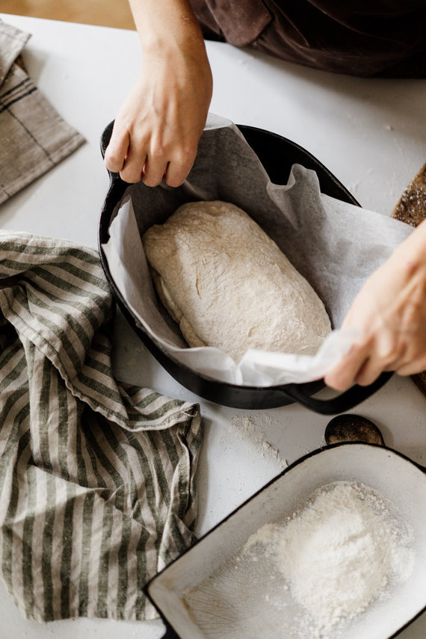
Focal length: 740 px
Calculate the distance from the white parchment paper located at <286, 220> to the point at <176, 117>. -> 18.9 centimetres
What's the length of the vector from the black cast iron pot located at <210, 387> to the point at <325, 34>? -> Just about 44.3 centimetres.
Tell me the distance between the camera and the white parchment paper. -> Looks like 85.9 centimetres.
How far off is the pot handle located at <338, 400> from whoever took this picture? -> About 64.9 centimetres from the camera.
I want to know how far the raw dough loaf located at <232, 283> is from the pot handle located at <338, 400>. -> Best guess: 20.9 centimetres.
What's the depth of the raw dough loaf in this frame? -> 80.4 centimetres, roughly.
